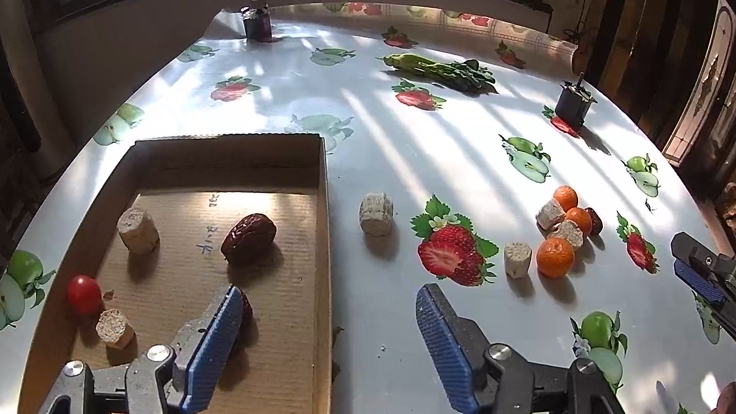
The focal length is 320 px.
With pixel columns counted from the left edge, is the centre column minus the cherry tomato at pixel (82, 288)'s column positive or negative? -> Positive.
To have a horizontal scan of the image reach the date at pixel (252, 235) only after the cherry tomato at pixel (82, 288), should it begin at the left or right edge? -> Left.
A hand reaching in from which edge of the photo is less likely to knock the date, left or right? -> Right.
